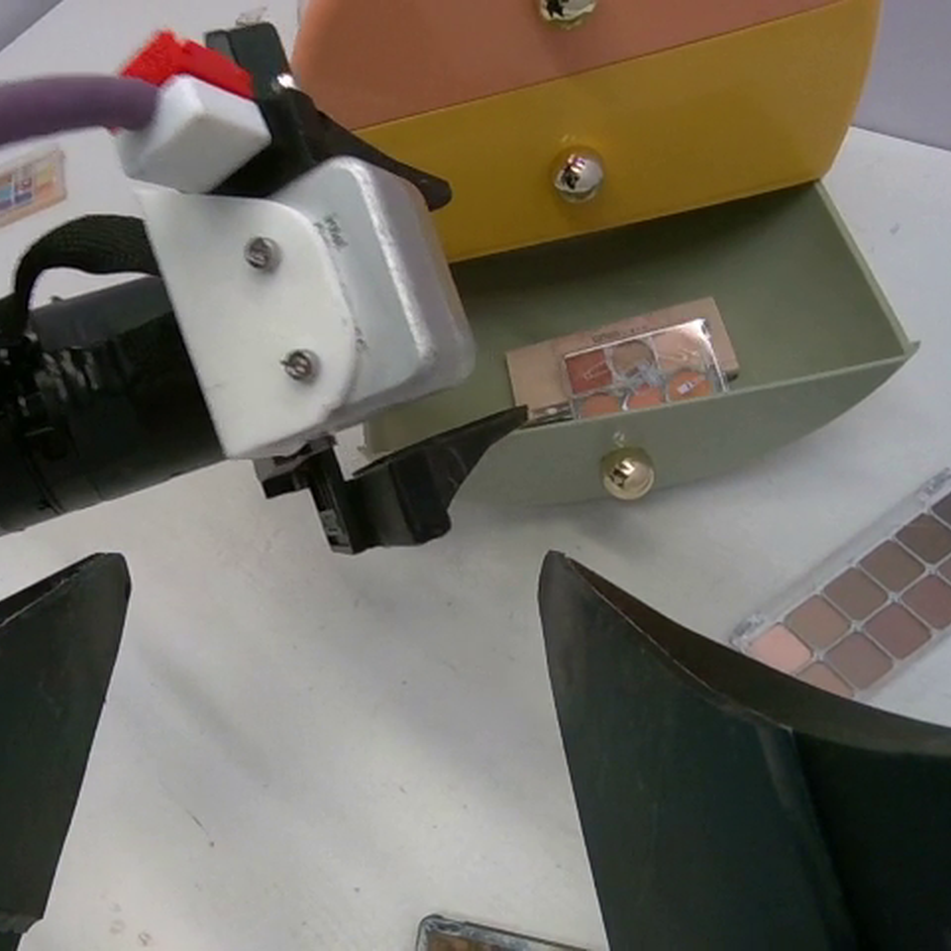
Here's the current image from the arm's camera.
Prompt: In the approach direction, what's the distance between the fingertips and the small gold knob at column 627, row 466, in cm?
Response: 13.3 cm

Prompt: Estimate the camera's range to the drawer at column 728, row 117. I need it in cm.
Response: 30.4 cm

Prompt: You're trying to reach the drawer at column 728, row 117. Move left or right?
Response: right

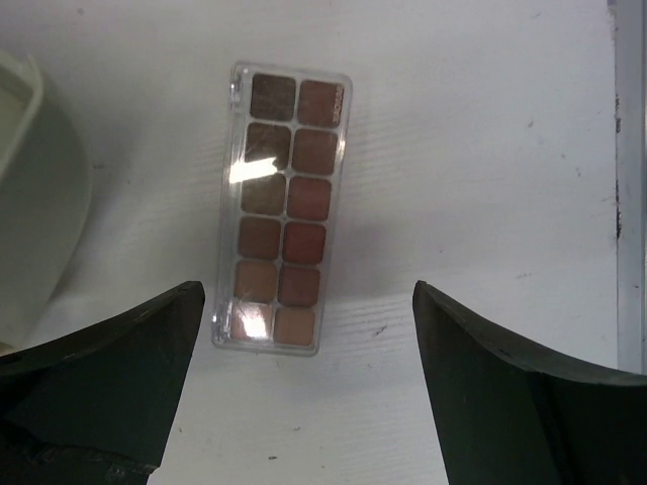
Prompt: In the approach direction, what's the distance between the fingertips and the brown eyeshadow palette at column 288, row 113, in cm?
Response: 7.6 cm

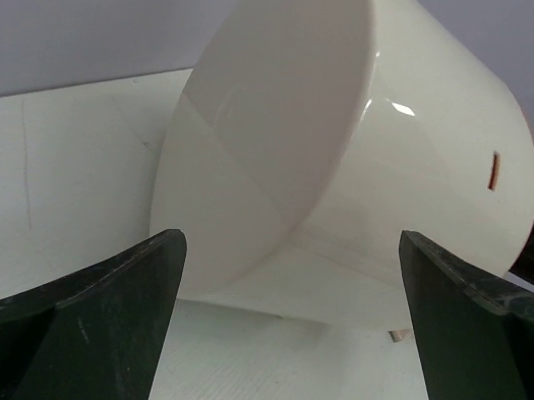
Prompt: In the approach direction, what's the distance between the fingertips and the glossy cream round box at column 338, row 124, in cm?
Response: 4.7 cm

